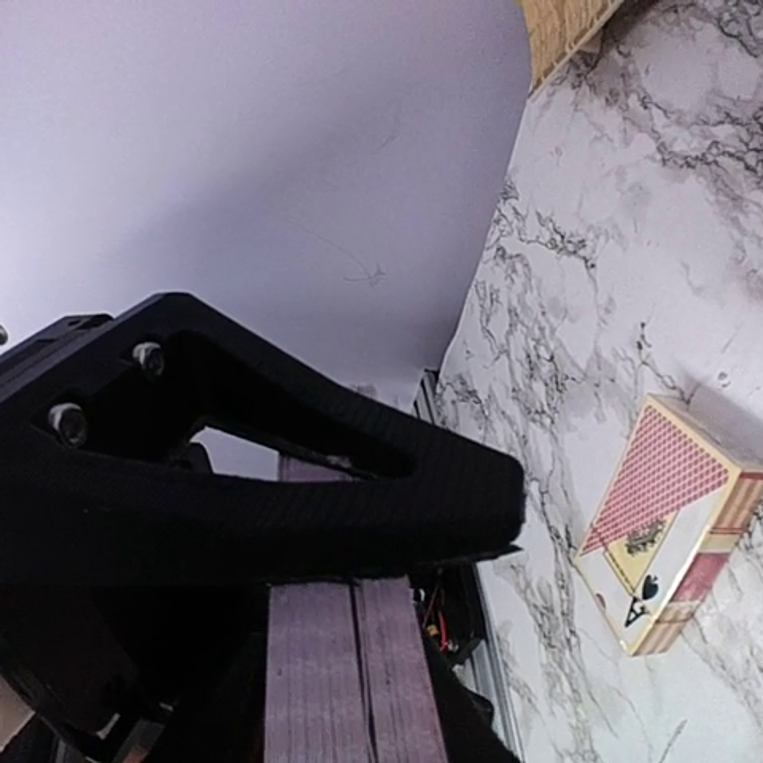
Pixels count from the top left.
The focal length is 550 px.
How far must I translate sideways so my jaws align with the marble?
16.0 centimetres right

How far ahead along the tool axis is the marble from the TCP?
16.3 centimetres

